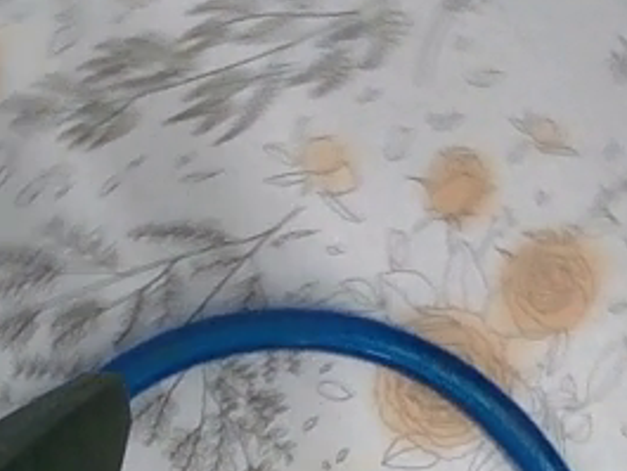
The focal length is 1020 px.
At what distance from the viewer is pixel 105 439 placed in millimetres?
141

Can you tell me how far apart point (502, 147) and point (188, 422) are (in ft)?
0.382

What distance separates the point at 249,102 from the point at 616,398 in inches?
5.32

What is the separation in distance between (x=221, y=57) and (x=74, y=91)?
0.130 ft

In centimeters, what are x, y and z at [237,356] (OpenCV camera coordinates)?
(-2.0, 3.3, 28.1)

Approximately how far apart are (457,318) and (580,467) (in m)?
0.058

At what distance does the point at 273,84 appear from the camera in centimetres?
28.2

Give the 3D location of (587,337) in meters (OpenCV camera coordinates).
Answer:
(0.080, 0.029, 0.289)

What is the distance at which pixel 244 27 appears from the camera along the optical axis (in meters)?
0.281

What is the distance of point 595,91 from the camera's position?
288mm

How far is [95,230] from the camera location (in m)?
0.279

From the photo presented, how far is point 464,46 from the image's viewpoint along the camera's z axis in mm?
285

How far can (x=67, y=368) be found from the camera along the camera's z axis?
0.915 ft

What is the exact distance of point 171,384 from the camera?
0.281 meters

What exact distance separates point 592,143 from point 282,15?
95 mm

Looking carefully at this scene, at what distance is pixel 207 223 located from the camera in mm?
281

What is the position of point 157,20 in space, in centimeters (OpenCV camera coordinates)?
(-4.1, -5.8, 27.9)
